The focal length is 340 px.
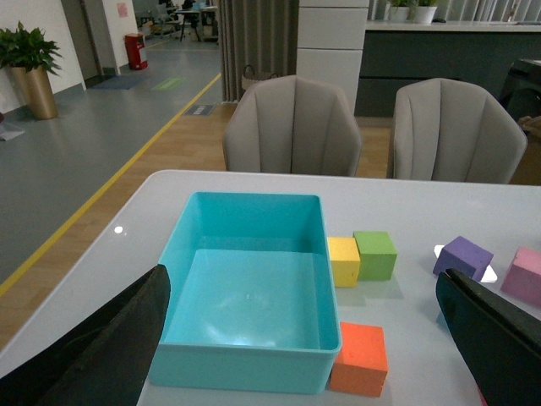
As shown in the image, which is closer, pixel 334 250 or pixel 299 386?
pixel 299 386

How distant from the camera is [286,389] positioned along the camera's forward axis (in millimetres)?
409

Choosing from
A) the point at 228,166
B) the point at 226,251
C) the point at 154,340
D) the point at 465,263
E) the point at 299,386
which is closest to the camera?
the point at 154,340

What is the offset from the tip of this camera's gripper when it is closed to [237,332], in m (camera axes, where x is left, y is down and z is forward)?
(0.056, 0.160, 0.388)

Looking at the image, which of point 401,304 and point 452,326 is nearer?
point 452,326

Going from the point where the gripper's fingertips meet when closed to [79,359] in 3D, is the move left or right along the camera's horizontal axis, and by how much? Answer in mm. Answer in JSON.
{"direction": "left", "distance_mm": 45}

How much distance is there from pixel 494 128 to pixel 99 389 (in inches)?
45.67

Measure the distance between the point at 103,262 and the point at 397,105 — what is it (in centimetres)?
86.2

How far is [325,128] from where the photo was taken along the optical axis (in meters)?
0.980

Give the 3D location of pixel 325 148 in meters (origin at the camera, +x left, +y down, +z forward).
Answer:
(-0.161, -0.174, 0.992)

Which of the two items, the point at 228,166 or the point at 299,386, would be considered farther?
the point at 228,166

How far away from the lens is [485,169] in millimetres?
993

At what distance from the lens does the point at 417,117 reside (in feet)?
3.196

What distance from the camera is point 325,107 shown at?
969mm

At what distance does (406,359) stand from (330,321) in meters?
0.134

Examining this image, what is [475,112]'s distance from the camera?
97.3cm

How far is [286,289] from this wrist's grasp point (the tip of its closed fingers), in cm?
47.4

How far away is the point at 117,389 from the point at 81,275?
0.606 metres

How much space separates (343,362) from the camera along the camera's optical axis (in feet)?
1.268

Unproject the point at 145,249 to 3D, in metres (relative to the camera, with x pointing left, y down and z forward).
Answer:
(0.242, 0.080, 0.654)

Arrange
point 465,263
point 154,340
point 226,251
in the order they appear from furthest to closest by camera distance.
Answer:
1. point 226,251
2. point 465,263
3. point 154,340

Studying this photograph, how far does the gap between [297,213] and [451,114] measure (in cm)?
65.9

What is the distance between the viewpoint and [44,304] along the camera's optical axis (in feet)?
1.767

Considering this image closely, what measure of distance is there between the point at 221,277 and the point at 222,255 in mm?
57

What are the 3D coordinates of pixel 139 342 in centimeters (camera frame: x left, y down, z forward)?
(3.2, 3.3, 8.2)

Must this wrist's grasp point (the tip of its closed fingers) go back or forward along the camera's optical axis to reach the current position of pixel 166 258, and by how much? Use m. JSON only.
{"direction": "forward", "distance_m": 0.394}

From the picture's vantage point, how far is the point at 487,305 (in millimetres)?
80
